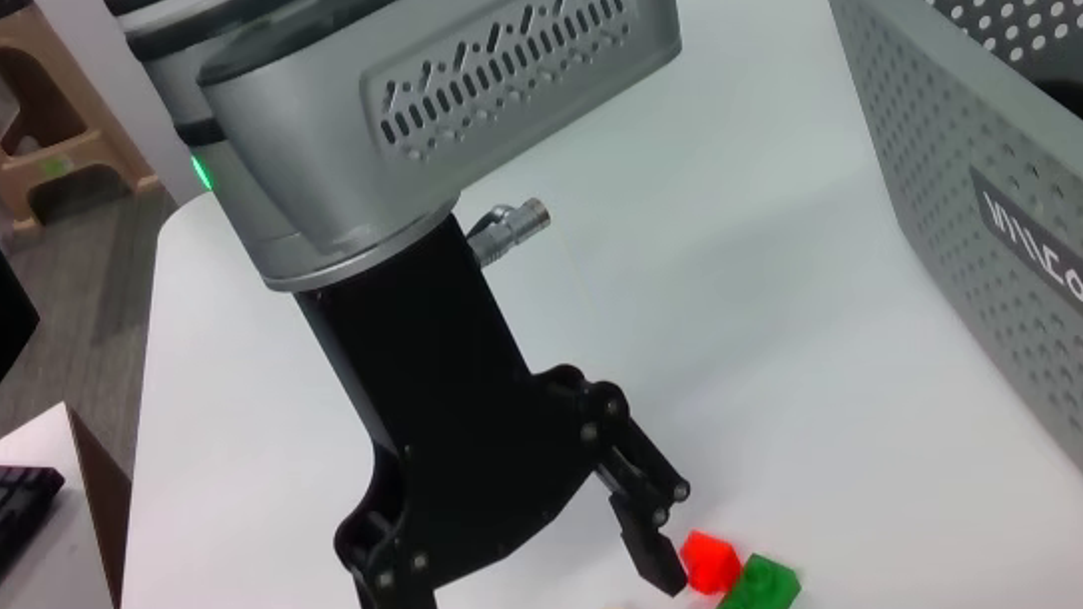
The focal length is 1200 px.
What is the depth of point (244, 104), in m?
0.251
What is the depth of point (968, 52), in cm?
29.1
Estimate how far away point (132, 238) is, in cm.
231.0
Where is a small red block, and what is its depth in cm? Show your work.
Pixel: (713, 568)
Edges: (681, 551), (737, 579)
Span in the image = sqrt((737 - 681)^2 + (579 - 551)^2) = 63 px
Actual span ≈ 1.9 cm
Depth = focal length * actual span / span in the image = 1200 * 1.9 / 63 = 36.2 cm
